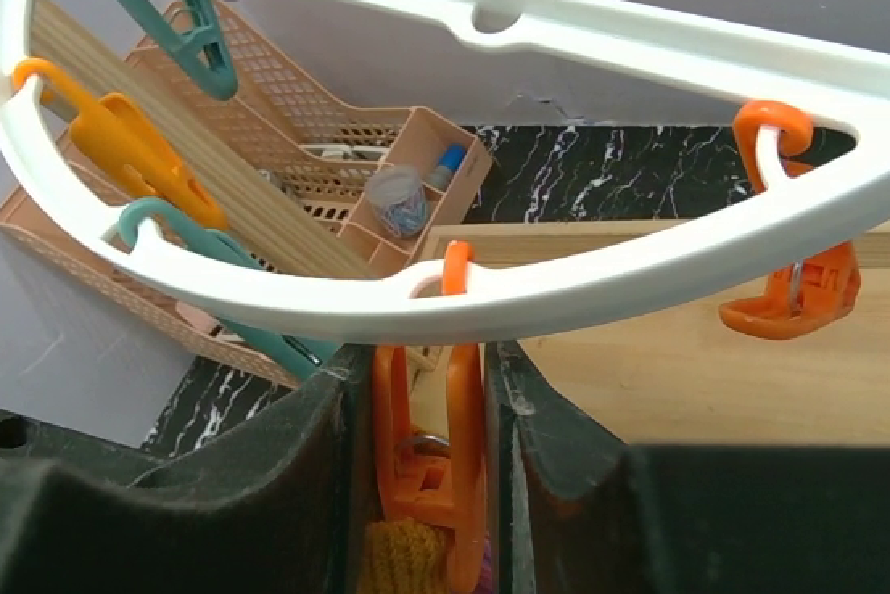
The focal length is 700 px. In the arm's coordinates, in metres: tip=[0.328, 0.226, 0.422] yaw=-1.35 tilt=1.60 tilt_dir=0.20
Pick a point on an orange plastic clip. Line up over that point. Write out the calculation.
Orange plastic clip: pixel (427, 485)
Going straight down, the gripper lands: below the image
Gap right in the image ~ -0.005 m
Gap up in the image ~ -0.027 m, after correcting for the viewing angle (in raw pixels, the point is above the landing spot)
Image right, in the arm's axes = (cos(yaw), sin(yaw)) = (cos(-1.35), sin(-1.35)) = (0.219, -0.976)
Image up, in the arm's axes = (-sin(yaw), cos(yaw)) = (0.976, 0.219)
Move = gap right * image right + gap up * image up = -0.005 * (0.219, -0.976) + (-0.027) * (0.976, 0.219) = (-0.027, -0.001) m
Goal = tip + move = (0.328, 0.226) + (-0.027, -0.001) = (0.301, 0.225) m
Distance to move = sqrt((-0.027)**2 + (-0.001)**2) = 0.027 m
Already lined up (within 0.02 m)? 0.027 >= 0.02, so no
